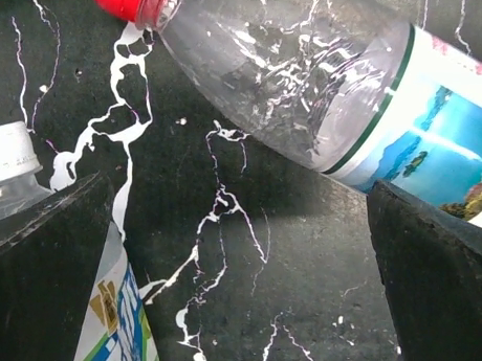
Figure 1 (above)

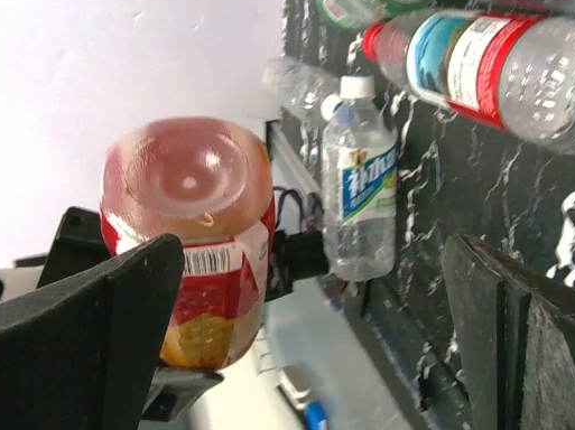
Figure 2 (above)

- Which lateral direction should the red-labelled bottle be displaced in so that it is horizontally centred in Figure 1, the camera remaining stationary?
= left
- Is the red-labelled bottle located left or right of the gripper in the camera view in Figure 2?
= left
